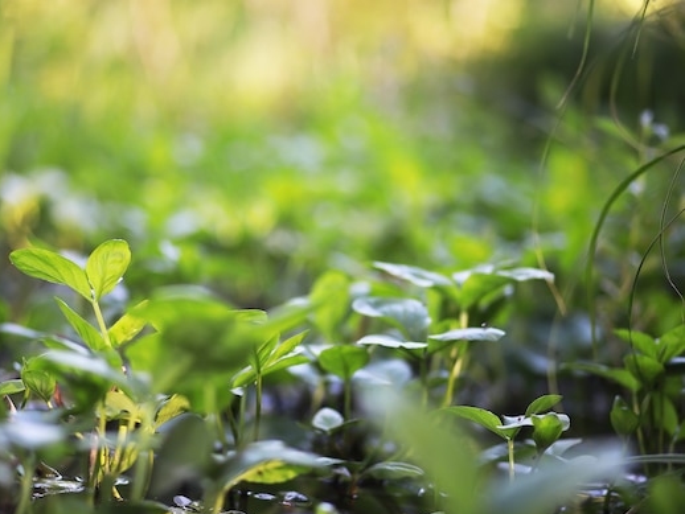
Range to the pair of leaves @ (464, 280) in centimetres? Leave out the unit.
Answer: 63.4
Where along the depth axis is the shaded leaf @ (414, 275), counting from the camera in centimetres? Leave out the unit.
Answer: 64.6
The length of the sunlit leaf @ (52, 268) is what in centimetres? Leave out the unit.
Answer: 4.1
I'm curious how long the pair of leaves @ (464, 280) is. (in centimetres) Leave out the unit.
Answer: 9.7
